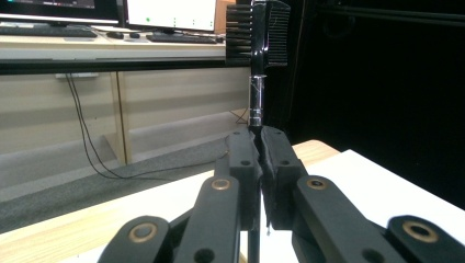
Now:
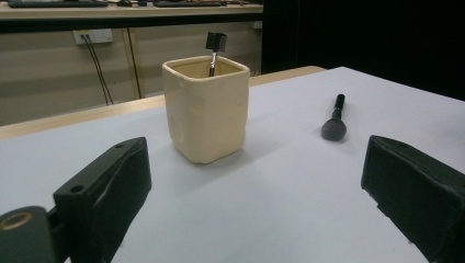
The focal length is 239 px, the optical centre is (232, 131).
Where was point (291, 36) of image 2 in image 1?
[287, 83]
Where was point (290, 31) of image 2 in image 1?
[287, 78]
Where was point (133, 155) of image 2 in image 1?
on the gripper
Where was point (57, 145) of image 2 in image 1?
out of view
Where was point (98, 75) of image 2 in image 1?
[76, 110]
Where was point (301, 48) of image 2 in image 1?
[297, 96]
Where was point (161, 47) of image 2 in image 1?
[151, 82]
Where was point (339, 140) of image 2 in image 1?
out of view
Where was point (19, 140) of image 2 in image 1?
out of view
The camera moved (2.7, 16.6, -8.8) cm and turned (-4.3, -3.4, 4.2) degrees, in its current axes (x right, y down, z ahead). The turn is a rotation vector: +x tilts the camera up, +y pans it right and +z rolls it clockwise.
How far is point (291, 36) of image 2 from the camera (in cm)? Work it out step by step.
In image 1: (287, 83)
Lens distortion: small
Without the rotation = (287, 83) rotated by (4.3, 3.4, -4.2) degrees = (299, 59)
Parallax in y = 59 - 36 = 23 px
Pixels from centre = 59 - 131 = -72 px
Depth = (focal length * move down - pixels from centre * move ahead) / parallax = (239 * 16.6 - (-72) * (-8.8)) / 23 = (3967.4 - 633.6) / 23 = 3333.8 / 23 = 144.9 cm
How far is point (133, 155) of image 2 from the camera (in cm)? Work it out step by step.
In image 1: it moves with the camera, so can't triangulate
Depth: about 8.1 cm
